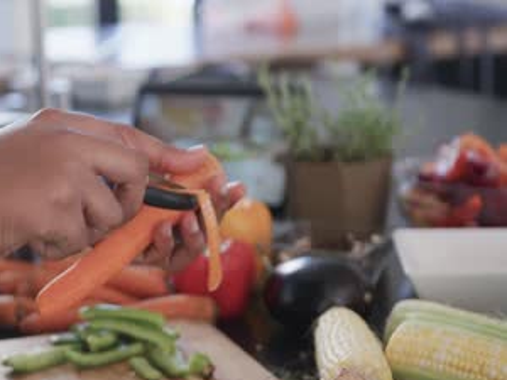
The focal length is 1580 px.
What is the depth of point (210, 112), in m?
2.02
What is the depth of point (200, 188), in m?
1.20
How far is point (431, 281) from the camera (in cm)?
133.5
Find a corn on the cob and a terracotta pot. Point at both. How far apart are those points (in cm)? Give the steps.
Corn on the cob: at (352, 352), depth ≈ 122.4 cm
Terracotta pot: at (338, 198), depth ≈ 163.4 cm
Offset in the image plane ≈ 13.5 cm
Depth offset = 163.4 - 122.4 = 41.0 cm
Distance = √(offset in the image plane² + depth offset²) = √(13.5² + 41.0²) = 43.2 cm
